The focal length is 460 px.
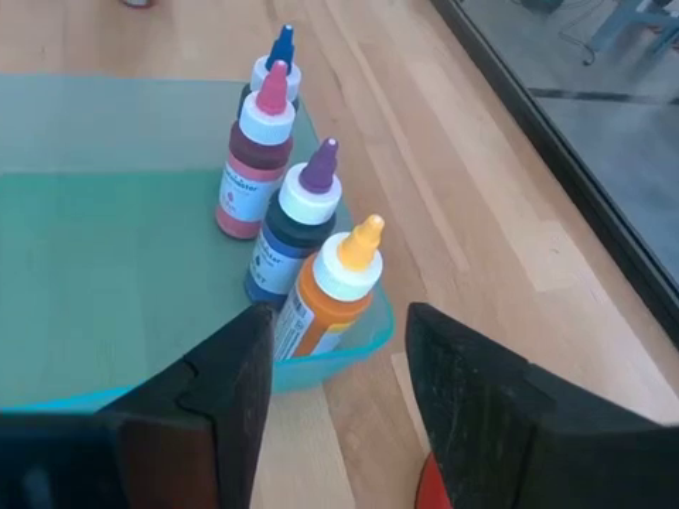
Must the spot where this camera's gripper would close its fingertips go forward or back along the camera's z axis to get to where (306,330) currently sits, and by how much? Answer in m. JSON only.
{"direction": "forward", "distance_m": 0.106}

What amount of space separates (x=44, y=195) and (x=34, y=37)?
168 millimetres

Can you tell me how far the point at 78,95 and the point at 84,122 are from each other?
29mm

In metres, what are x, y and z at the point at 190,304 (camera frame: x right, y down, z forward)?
(-0.087, 0.029, 0.261)

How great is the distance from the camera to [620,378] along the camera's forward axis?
1.112 ft

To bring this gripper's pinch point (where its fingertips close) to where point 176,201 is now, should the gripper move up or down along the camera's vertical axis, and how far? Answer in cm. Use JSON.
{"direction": "up", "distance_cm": 5.4}

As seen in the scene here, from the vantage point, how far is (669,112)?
2506 millimetres

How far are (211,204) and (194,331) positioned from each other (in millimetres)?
95

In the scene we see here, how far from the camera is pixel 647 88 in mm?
2597

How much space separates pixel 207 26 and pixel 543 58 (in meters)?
2.55

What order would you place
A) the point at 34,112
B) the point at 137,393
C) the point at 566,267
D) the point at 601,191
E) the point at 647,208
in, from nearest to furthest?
the point at 137,393 → the point at 34,112 → the point at 566,267 → the point at 601,191 → the point at 647,208

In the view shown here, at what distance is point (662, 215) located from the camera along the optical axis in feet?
6.30

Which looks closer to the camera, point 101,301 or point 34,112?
point 101,301

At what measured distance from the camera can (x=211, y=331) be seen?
257mm

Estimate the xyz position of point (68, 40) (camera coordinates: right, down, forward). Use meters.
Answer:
(-0.221, -0.175, 0.354)

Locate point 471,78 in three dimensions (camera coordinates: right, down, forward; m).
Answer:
(0.145, -0.195, 0.524)

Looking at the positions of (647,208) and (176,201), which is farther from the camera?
(647,208)

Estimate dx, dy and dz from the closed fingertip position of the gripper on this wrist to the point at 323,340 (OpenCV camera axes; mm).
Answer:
(-8, 22, 110)

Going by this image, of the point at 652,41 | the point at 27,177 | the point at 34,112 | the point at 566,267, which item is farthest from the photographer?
the point at 652,41

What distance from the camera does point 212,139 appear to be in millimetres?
340

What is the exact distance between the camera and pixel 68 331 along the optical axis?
22.9cm

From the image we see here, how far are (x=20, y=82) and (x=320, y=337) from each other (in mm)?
290

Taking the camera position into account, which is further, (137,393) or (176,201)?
(176,201)

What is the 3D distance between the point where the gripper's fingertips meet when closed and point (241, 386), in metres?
0.04

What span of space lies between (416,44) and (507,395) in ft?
1.75

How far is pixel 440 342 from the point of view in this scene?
0.291 feet

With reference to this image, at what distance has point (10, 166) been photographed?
0.885ft
